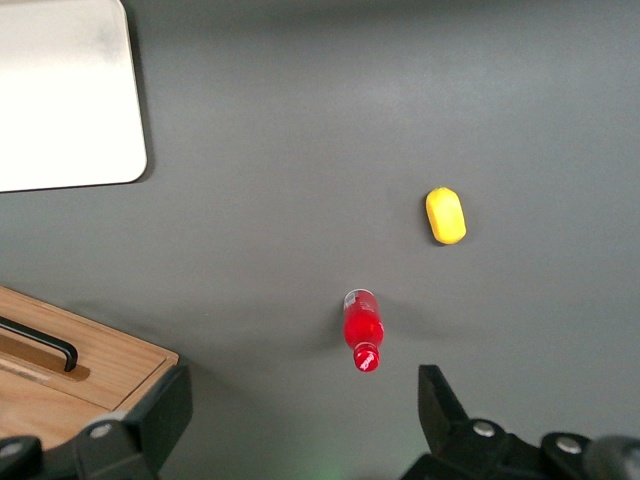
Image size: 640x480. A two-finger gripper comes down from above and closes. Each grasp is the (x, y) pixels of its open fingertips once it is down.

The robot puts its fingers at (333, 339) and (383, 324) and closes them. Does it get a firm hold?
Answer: No

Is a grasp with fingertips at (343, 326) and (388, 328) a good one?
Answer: No

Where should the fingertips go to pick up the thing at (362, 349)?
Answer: [[344, 352], [385, 346]]

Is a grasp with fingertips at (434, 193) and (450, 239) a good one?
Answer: No

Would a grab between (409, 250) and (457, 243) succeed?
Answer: No

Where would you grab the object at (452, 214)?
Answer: [[418, 219], [466, 214]]

